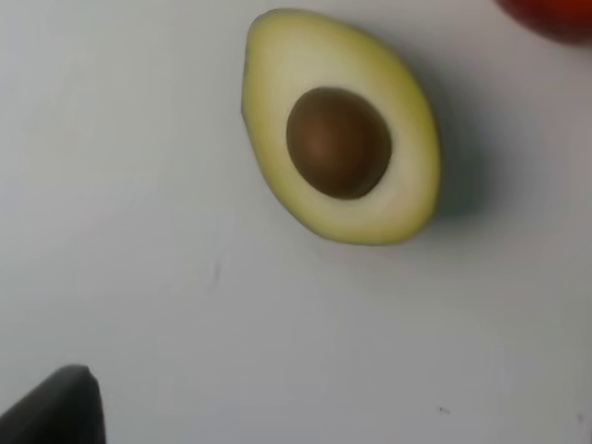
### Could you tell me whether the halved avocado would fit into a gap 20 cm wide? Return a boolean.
True

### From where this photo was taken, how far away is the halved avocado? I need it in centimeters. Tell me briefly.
Depth: 25 cm.

